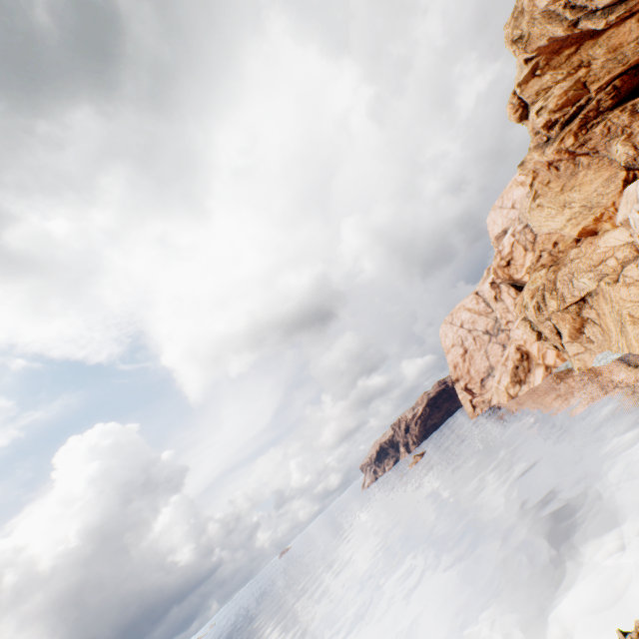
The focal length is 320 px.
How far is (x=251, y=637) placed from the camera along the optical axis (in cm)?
7938

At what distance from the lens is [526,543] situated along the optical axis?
24.0 meters

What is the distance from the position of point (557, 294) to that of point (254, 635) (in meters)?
102

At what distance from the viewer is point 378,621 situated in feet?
106

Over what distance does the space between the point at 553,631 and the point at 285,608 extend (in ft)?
271

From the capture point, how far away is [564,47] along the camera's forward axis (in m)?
31.5

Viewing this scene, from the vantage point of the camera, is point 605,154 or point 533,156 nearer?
point 605,154

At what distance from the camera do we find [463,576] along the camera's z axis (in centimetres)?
2700

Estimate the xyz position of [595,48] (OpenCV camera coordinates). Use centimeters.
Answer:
(2681, -2633, 3103)

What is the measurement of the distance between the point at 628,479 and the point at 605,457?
463 cm

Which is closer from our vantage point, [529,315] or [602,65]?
[602,65]

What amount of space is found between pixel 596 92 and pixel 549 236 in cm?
3513

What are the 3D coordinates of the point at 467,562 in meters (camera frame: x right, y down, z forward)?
(13.15, 21.57, 28.34)

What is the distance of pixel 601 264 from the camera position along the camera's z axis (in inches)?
1823

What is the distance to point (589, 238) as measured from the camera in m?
50.4

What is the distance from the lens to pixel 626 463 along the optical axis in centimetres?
2269

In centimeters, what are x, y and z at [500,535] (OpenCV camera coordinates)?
(1579, 1884, 2784)

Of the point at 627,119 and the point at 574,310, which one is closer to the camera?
the point at 627,119

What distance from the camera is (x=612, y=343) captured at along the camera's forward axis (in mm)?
43625

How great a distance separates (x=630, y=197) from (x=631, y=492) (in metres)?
35.5

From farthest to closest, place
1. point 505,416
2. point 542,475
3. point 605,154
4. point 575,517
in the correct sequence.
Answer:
1. point 505,416
2. point 605,154
3. point 542,475
4. point 575,517

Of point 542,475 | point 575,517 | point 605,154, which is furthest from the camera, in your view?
point 605,154

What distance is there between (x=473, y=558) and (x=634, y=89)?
50.1 metres
